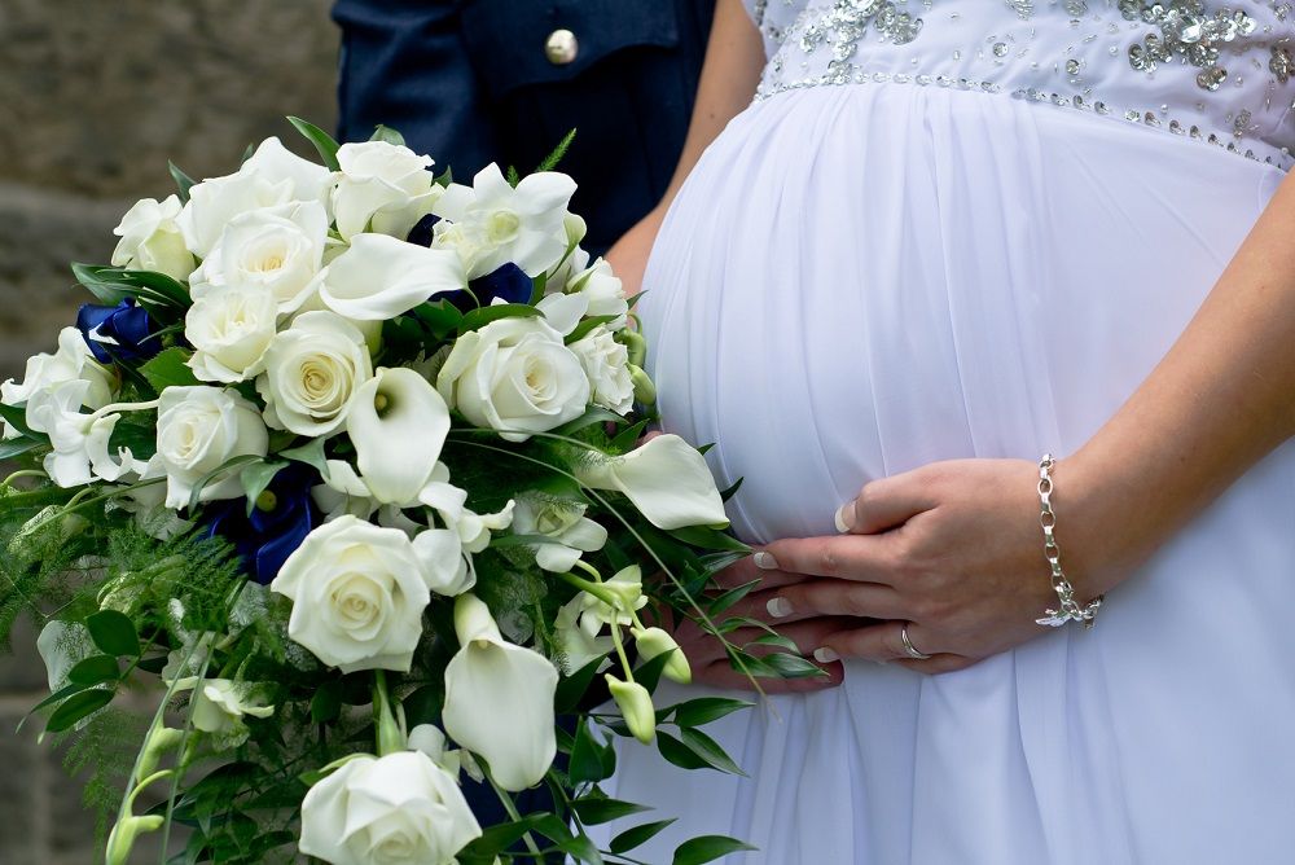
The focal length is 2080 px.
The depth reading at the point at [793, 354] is 860 mm.
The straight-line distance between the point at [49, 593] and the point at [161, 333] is 114 mm.
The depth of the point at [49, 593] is 821 mm.
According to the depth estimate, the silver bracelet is 805 mm from the camera.
